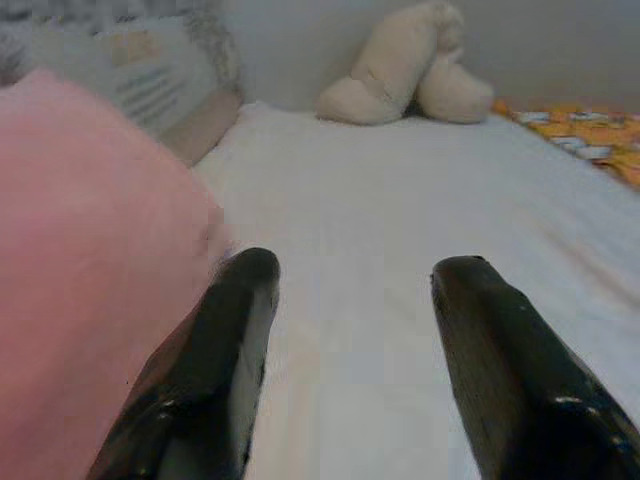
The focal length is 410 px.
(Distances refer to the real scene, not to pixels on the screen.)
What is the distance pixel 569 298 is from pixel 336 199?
35.1cm

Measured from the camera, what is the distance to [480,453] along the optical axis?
0.075m

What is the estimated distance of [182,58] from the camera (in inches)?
34.02

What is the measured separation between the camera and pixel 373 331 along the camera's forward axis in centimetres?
38.7

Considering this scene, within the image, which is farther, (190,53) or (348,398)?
(190,53)

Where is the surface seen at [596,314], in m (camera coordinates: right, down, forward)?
(0.283, 0.074, 0.422)

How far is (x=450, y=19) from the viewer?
3.460ft

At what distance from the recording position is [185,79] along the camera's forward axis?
0.865m

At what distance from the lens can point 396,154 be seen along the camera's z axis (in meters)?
0.866

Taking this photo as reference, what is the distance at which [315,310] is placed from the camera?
0.410m

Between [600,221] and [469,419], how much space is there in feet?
2.170

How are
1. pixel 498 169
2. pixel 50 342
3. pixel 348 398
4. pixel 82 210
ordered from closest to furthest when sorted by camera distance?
pixel 50 342 < pixel 82 210 < pixel 348 398 < pixel 498 169

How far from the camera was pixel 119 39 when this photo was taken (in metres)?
0.622

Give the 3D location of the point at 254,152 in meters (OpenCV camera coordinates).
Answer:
(-0.142, -0.187, 0.853)

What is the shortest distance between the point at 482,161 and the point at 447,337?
32.70 inches

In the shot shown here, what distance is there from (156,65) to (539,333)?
82.2cm

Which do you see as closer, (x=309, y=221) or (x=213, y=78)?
(x=309, y=221)
